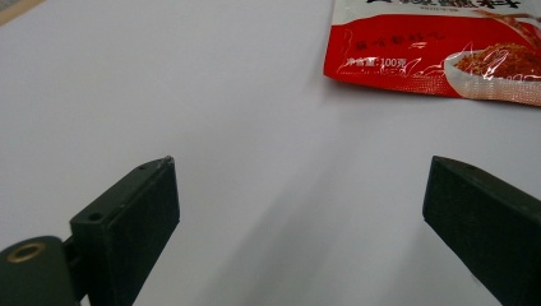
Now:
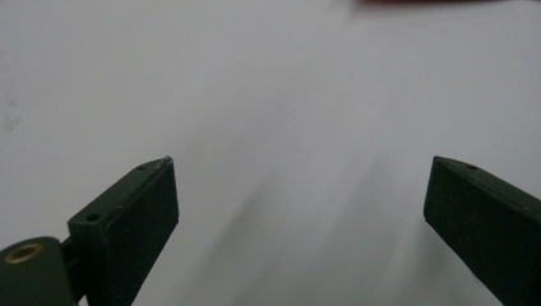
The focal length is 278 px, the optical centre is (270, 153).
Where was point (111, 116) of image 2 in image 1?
[90, 187]
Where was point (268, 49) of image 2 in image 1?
[249, 126]
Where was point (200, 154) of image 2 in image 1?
[182, 235]
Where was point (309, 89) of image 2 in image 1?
[287, 172]
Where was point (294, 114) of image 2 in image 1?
[273, 197]
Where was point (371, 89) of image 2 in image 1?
[344, 177]
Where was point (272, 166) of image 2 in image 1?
[251, 251]
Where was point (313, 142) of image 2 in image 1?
[290, 228]
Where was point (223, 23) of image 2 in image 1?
[207, 95]
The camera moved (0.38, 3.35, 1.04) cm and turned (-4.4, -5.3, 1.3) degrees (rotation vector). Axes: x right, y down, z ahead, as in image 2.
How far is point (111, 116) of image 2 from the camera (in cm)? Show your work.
In image 1: (90, 187)
Lens distortion: small
With the camera's turn undone = (90, 187) rotated by (4.4, 5.3, -1.3) degrees = (126, 168)
Parallax in y = 168 − 116 = 52 px
Pixels from centre = 168 − 153 = 15 px
Depth = (focal length × move down − pixels from centre × move ahead) ÷ parallax = (278 × 3.35 − 15 × 1.04) ÷ 52 = (931.3 − 15.6) ÷ 52 = 915.7 ÷ 52 = 17.6 cm
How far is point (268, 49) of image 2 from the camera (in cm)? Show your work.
In image 1: (249, 126)
Lens distortion: small
With the camera's turn undone = (249, 126) rotated by (4.4, 5.3, -1.3) degrees = (274, 105)
Parallax in y = 105 − 49 = 56 px
Pixels from centre = 105 − 153 = -48 px
Depth = (focal length × move down − pixels from centre × move ahead) ÷ parallax = (278 × 3.35 − (-48) × 1.04) ÷ 56 = (931.3 − (-49.92)) ÷ 56 = 981.22 ÷ 56 = 17.5 cm
